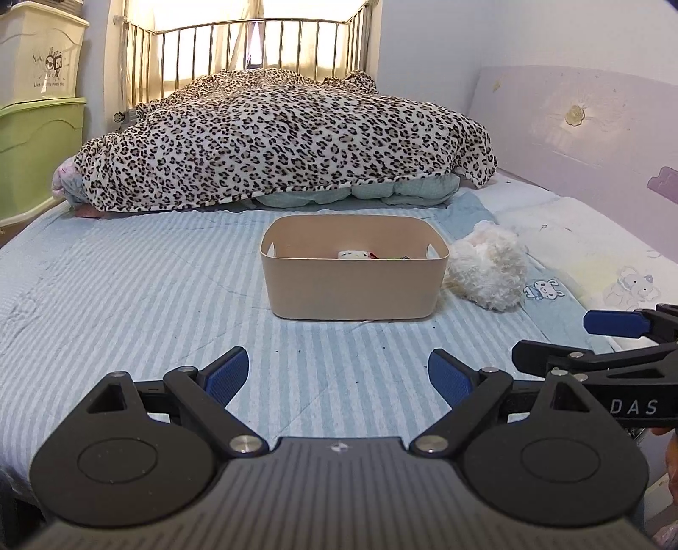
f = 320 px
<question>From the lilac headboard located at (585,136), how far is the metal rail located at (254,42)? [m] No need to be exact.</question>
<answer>Straight line: 1.99 meters.</answer>
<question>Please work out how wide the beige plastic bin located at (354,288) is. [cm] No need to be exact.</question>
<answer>It's about 27 centimeters across.</answer>
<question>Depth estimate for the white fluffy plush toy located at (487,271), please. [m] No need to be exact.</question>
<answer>Close to 0.52 meters.</answer>
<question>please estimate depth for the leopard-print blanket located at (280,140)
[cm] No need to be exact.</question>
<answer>Maybe 84 centimeters.</answer>
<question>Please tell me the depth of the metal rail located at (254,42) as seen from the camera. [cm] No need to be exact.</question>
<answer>I'd estimate 165 centimeters.</answer>
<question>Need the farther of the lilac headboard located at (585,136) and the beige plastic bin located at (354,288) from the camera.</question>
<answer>The lilac headboard.</answer>
